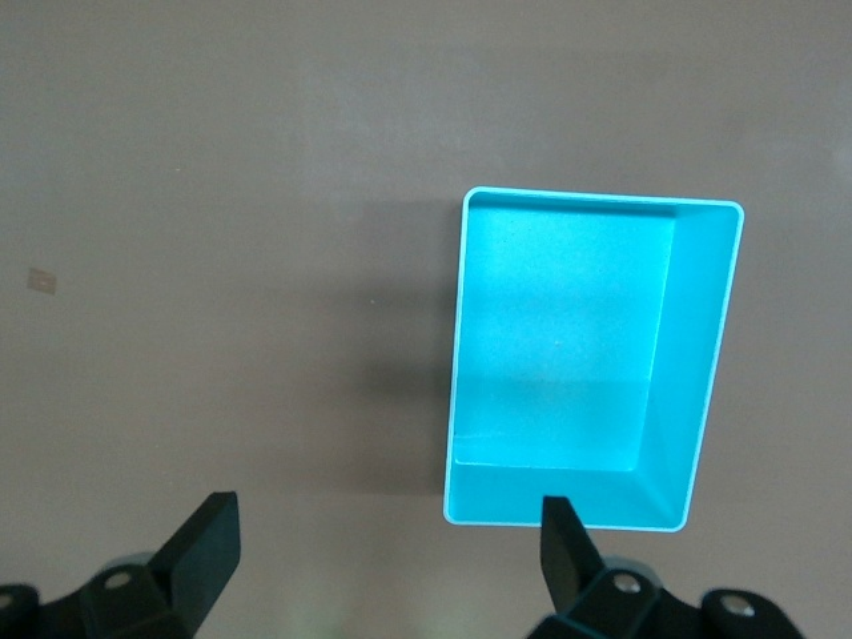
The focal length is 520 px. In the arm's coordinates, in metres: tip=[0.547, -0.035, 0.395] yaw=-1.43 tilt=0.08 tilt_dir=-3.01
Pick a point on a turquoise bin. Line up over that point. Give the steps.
Turquoise bin: at (695, 361)
Going straight down, the gripper lands at: (415, 304)
Error right in the image ≈ 0.268 m
Error up in the image ≈ -0.046 m
Image right, in the arm's axes = (cos(yaw), sin(yaw)) = (cos(-1.43), sin(-1.43)) = (0.140, -0.990)
Image up, in the arm's axes = (-sin(yaw), cos(yaw)) = (0.990, 0.140)
Move = error right × image right + error up × image up = 0.268 × (0.140, -0.990) + (-0.046) × (0.990, 0.140) = (-0.008, -0.272) m
Goal = tip + move = (0.547, -0.035) + (-0.008, -0.272) = (0.539, -0.307) m
Distance to move = √((-0.008)² + (-0.272)²) = 0.272 m
Lined up already (within 0.02 m)? 0.272 ≥ 0.02, so no
